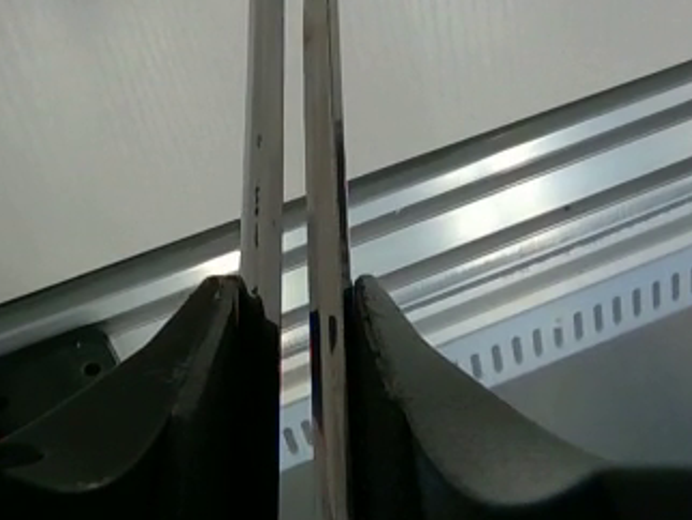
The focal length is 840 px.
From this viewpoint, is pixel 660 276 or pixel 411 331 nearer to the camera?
pixel 411 331

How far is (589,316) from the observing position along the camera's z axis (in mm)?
428

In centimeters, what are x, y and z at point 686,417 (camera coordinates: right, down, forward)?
(19.2, 8.9, 49.8)

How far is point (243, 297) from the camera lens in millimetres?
123

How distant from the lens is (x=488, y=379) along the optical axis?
428 mm

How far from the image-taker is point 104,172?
312 millimetres

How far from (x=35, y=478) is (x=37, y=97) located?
0.828 ft

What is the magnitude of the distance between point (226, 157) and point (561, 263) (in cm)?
17.3

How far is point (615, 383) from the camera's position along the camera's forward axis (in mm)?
463

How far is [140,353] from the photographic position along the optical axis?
0.350ft

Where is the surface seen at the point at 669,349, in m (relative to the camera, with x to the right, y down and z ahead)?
(0.170, 0.046, 0.461)

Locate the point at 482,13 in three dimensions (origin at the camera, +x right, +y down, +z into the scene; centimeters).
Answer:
(5.3, -9.7, 32.7)

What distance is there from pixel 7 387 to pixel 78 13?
160 mm

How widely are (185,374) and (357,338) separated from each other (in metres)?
0.03

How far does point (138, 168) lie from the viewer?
31.6 centimetres

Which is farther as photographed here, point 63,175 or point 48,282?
point 48,282

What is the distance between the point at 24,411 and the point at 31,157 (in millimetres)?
114

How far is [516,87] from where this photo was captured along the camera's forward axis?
0.35 m

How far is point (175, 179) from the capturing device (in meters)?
0.32

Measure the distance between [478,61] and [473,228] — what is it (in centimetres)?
7.7

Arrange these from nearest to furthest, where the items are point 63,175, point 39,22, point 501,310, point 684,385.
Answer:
point 39,22, point 63,175, point 501,310, point 684,385

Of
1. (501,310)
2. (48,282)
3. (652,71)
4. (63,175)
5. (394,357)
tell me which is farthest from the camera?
(501,310)

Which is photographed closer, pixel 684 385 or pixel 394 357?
pixel 394 357
